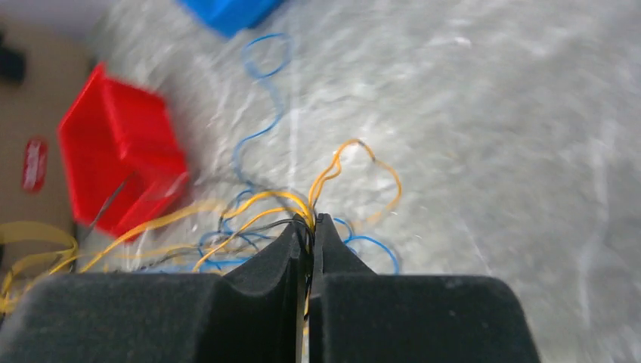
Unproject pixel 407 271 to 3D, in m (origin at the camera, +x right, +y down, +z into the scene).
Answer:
(0.061, 0.068, 0.246)

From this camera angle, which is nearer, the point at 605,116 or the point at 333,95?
the point at 605,116

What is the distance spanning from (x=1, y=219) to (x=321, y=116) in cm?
47.7

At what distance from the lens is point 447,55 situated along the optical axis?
0.809 ft

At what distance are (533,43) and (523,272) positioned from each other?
151mm

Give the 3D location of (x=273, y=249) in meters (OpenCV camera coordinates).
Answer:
(-0.016, 0.021, 0.098)

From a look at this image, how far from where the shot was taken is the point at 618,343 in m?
0.181

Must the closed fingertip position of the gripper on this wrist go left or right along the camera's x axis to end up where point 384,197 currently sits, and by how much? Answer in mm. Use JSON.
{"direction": "right", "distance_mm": 52}

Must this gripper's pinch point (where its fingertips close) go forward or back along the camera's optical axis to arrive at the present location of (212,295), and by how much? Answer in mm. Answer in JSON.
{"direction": "back", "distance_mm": 115}

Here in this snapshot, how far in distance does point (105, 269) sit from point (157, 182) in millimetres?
231

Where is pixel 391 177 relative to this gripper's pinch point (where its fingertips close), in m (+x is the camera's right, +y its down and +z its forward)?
(0.058, -0.021, 0.111)

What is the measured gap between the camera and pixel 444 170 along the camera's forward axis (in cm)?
23.9

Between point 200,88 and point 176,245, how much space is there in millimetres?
193

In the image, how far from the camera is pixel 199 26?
0.415 meters

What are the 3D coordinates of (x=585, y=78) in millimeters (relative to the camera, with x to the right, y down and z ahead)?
(160, -63, 201)

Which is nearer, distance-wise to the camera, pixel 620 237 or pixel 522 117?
pixel 620 237

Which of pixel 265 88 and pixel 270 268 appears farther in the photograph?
pixel 265 88

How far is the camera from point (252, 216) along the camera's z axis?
334mm

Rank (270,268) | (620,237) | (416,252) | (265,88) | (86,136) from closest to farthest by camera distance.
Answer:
(270,268) → (620,237) → (416,252) → (265,88) → (86,136)

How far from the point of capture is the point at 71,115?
409 millimetres

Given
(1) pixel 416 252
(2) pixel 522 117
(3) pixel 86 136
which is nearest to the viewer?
(2) pixel 522 117

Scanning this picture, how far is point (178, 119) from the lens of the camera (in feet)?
1.370

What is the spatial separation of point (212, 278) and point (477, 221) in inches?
8.76

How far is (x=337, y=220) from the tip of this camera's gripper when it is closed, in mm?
132

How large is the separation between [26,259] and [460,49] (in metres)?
0.616

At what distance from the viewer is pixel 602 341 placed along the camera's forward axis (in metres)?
0.184

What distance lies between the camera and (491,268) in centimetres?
21.6
